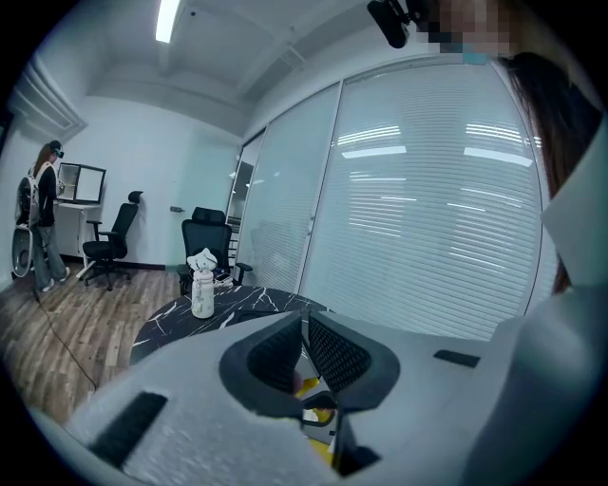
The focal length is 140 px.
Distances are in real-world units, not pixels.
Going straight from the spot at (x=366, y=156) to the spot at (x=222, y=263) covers 1.54 m.
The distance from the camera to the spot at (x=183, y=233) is 1.11 m.
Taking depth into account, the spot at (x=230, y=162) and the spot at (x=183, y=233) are 1.64 m apart.
